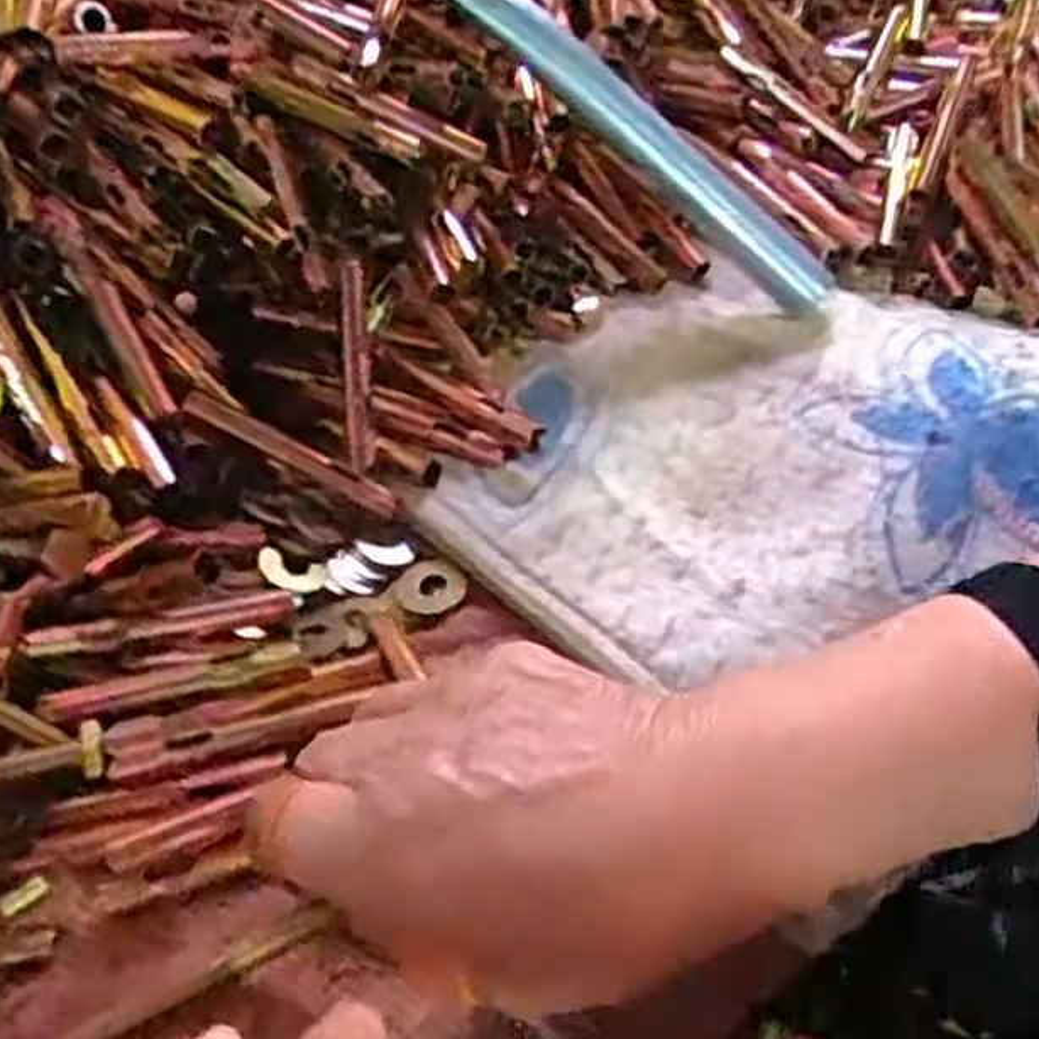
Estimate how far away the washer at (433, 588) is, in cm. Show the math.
Opposite edges: (390, 588), (467, 588)
Physical size ≈ 2.7 cm
Size in the image = 467 − 390 = 77 px
Focal length ≈ 1220 px
Depth = focal length × physical size ÷ size in the image = 1220 × 2.7 ÷ 77 = 42.8 cm
